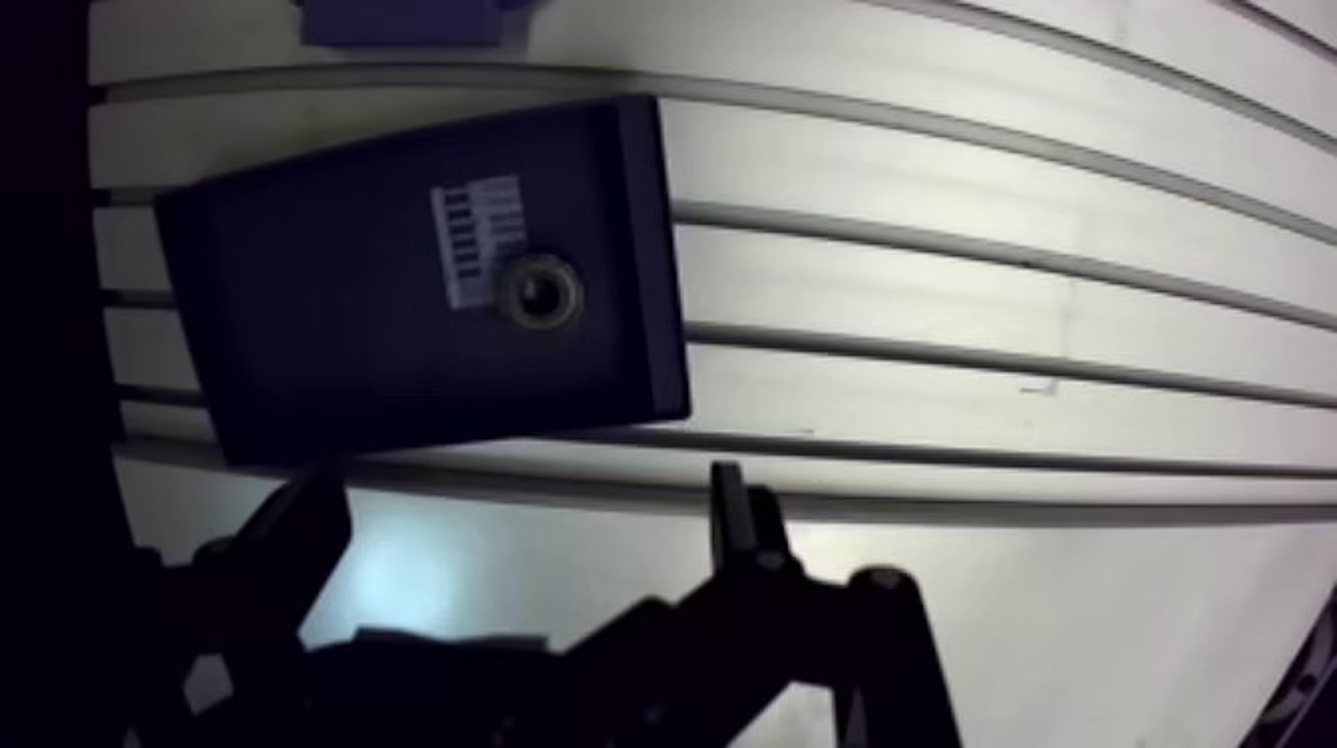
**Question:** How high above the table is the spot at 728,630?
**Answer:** around 22 centimetres

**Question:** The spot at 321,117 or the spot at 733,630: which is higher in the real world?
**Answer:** the spot at 733,630

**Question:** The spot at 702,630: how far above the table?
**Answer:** around 22 centimetres

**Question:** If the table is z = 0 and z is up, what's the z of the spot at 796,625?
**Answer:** around 21 centimetres

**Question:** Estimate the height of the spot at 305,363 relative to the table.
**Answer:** around 0 centimetres

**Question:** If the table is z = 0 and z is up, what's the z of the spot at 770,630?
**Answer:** around 21 centimetres

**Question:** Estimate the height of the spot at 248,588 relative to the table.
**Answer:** around 21 centimetres

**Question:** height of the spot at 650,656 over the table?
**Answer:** around 22 centimetres

